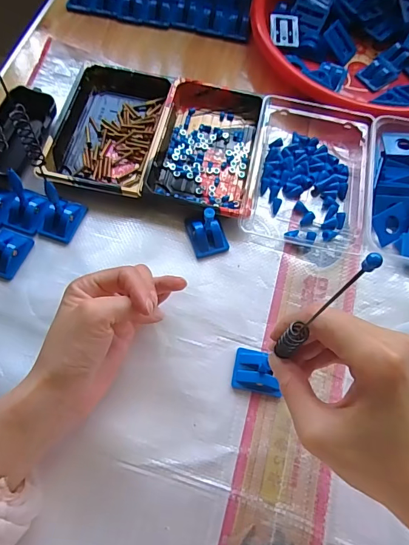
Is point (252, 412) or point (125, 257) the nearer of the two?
point (252, 412)

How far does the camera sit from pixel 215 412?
0.34m

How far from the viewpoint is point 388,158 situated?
42.2cm

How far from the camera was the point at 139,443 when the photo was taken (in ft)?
1.04

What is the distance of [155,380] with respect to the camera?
1.120 ft

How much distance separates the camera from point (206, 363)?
351 mm

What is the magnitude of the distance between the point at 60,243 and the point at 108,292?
0.402 ft

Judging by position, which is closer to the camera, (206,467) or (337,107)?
(206,467)

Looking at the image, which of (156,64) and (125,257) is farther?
(156,64)

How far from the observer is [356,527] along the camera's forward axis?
0.30m

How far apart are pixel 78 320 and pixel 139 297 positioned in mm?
43

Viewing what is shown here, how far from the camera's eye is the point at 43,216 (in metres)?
0.40

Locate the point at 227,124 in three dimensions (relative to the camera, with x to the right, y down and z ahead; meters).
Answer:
(0.026, -0.169, 0.460)

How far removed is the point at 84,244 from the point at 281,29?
0.37m

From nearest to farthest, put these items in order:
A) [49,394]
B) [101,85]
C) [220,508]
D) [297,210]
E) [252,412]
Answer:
[49,394] → [220,508] → [252,412] → [297,210] → [101,85]

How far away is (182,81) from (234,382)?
335 mm

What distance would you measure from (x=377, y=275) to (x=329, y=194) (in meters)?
0.10

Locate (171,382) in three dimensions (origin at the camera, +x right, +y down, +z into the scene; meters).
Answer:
(-0.028, 0.093, 0.342)

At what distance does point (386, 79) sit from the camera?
1.602 ft

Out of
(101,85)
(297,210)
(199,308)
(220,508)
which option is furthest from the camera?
(101,85)

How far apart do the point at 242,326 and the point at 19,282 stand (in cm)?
21.1

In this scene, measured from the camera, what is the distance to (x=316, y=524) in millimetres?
302

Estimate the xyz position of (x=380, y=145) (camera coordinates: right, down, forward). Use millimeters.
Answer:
(185, -133, 423)
